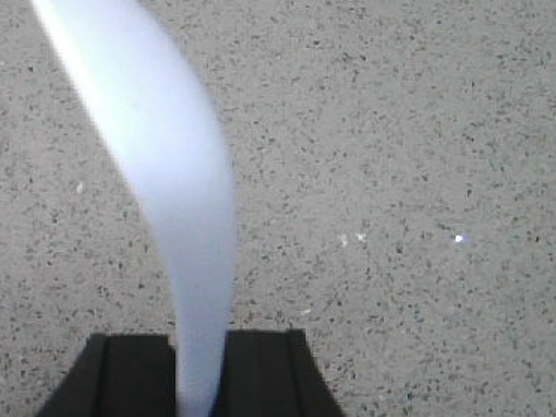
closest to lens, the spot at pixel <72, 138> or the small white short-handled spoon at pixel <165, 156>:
small white short-handled spoon at pixel <165, 156>
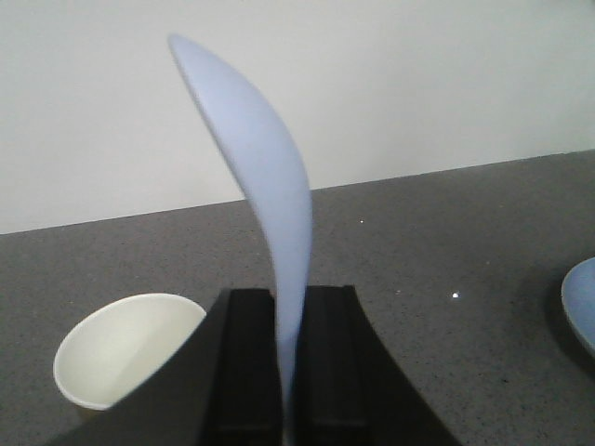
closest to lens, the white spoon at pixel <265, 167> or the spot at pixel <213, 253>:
white spoon at pixel <265, 167>
